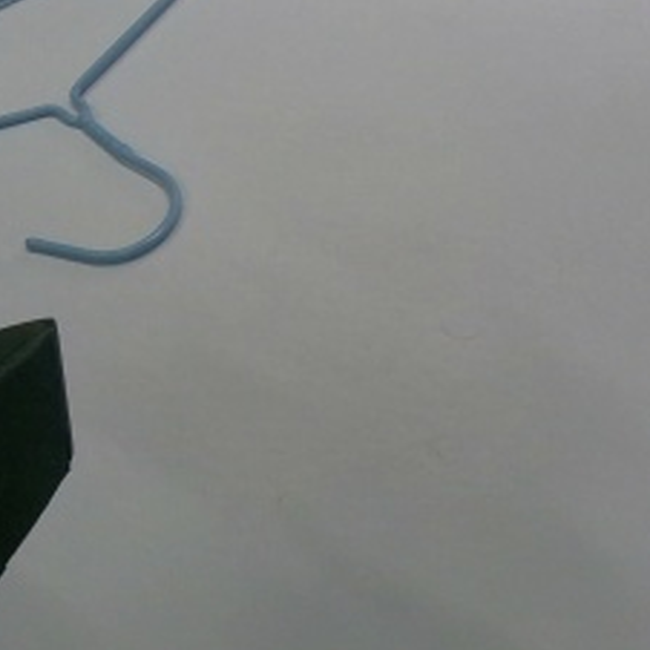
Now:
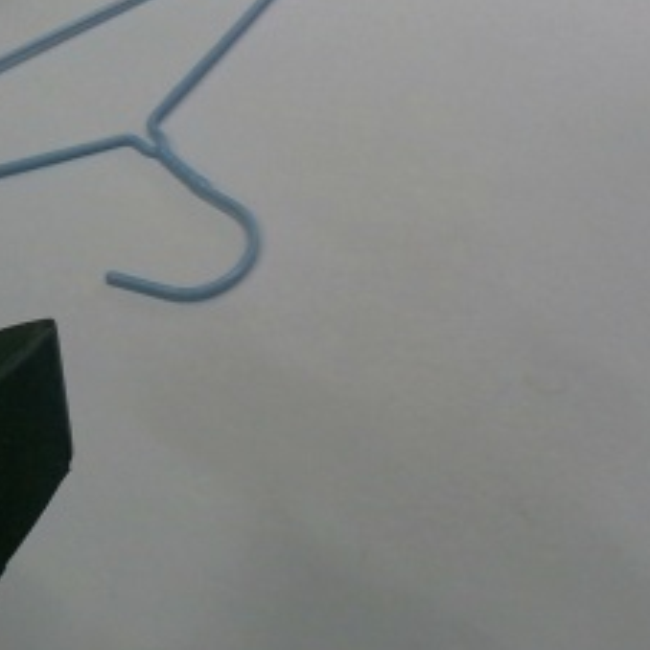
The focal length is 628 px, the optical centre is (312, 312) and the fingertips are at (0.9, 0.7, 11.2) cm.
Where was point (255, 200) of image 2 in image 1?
[178, 165]
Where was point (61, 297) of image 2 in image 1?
out of view
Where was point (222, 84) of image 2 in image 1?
[148, 56]
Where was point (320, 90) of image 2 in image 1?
[247, 60]
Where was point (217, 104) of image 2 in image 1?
[142, 75]
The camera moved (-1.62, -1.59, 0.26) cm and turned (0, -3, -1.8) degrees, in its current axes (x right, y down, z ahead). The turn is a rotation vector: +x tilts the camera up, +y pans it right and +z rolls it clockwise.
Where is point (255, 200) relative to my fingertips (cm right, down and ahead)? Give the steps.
Match in image 1: (178, 165)
Lens distortion: small
Without the rotation = (178, 165) rotated by (0, 3, 1.8) degrees = (217, 163)
Disparity in x = 217 - 255 = -38 px
Pixels from centre = 217 - 312 = -95 px
Depth = (focal length * move right - pixels from centre * move ahead) / disparity = (628 * (-1.62) - (-95) * 0.26) / (-38) = (-1017.36 - (-24.7)) / (-38) = -992.66 / (-38) = 26.1 cm
Right of the camera = (x - centre x) * depth / focal length = (255 - 312) * 26.1 / 628 = -2.4 cm
Down from the camera = (y - centre y) * depth / focal length = (200 - 312) * 26.1 / 628 = -4.7 cm
Offset = (right, down, depth) - fingertips = (-2.4, -4.7, 26.1) - (0.9, 0.7, 11.2) = (-3.3, -5.4, 14.9) cm
Between the fingers? no
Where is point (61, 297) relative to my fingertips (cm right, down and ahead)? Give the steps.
Match in image 1: out of view, so can't triangulate
Depth by eye ~ 24.0 cm
Right of the camera = (x - centre x) * depth / focal length = (61 - 312) * 24.0 / 628 = -9.6 cm
Down from the camera = (y - centre y) * depth / focal length = (297 - 312) * 24.0 / 628 = -0.6 cm
Offset = (right, down, depth) - fingertips = (-9.6, -0.6, 24.0) - (0.9, 0.7, 11.2) = (-10.5, -1.3, 12.8) cm
Between the fingers? no
